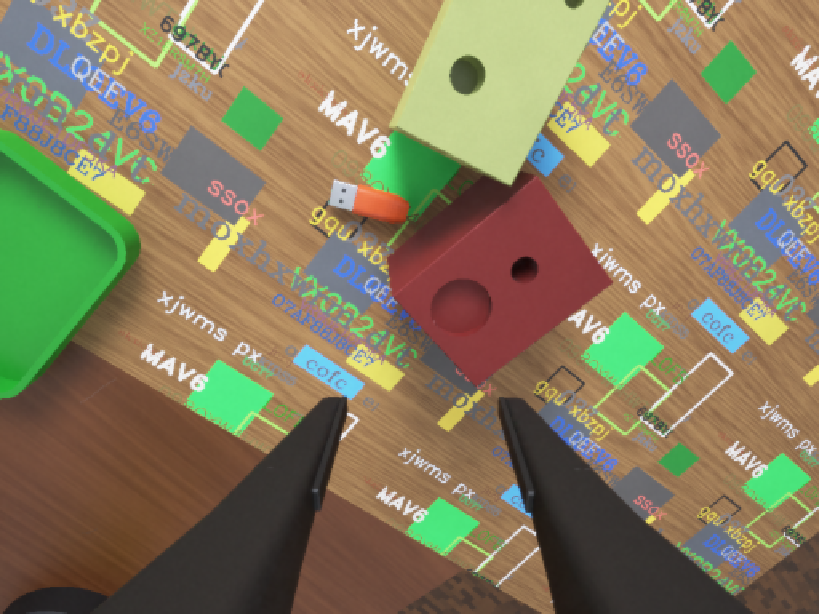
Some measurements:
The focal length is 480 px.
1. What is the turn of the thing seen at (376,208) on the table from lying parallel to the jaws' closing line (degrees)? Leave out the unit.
16
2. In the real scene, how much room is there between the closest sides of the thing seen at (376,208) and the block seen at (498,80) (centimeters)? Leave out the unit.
2.6
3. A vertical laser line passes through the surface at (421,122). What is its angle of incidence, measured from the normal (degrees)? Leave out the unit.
0
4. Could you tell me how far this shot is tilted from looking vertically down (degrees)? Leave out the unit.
21
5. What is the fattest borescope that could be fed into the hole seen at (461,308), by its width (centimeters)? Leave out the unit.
2.5
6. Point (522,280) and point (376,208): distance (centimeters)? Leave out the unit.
8.0
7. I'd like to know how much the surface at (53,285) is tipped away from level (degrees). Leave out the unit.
0
